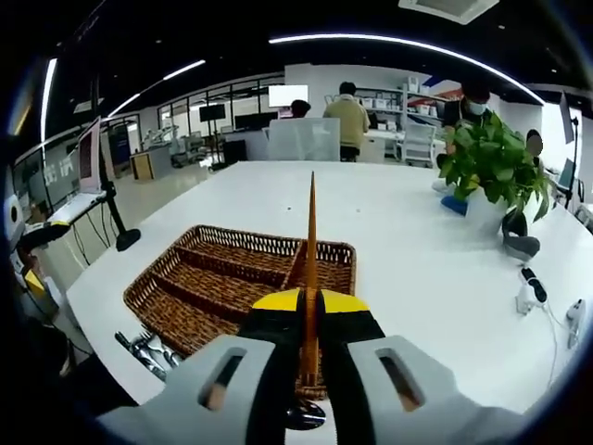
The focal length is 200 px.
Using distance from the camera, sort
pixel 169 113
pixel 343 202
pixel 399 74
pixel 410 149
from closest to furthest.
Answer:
1. pixel 343 202
2. pixel 410 149
3. pixel 399 74
4. pixel 169 113

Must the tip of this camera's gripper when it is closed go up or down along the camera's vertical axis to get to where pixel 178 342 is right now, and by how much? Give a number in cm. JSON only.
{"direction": "down", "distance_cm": 10.8}

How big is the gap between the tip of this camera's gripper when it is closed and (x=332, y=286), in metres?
0.196

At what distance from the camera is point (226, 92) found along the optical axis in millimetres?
4621

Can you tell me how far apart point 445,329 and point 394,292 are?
0.117 meters

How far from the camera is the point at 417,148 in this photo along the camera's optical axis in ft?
8.047

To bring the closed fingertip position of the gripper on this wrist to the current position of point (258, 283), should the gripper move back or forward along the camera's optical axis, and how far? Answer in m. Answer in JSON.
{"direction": "forward", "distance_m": 0.181}

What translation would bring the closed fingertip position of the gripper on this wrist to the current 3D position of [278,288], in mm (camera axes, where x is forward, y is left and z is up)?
(170, 56, -77)

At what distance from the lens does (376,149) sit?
107.59 inches

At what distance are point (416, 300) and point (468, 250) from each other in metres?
0.240

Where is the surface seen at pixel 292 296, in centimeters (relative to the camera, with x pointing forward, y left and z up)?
(10.2, 0.8, -5.0)

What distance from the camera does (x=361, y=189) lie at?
27.38 inches

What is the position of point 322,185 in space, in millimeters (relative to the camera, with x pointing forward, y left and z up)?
(732, -63, 81)

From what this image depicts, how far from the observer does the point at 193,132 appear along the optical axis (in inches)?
190.90

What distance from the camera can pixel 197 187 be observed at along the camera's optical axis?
0.765 meters

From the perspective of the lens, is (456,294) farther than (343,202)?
No

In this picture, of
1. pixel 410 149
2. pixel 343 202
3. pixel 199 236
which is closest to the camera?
pixel 199 236

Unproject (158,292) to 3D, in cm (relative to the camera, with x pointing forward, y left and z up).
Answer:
(26.5, 27.7, -16.0)

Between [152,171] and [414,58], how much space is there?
266.41 inches

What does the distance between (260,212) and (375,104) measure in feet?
15.124

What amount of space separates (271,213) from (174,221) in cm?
31.8

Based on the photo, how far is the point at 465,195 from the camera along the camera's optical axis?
1.382ft

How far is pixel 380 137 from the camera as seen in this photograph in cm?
266.7

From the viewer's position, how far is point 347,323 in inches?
3.01

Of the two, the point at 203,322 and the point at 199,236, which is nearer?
the point at 203,322

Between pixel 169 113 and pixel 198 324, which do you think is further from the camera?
pixel 169 113

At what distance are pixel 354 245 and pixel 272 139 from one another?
983mm
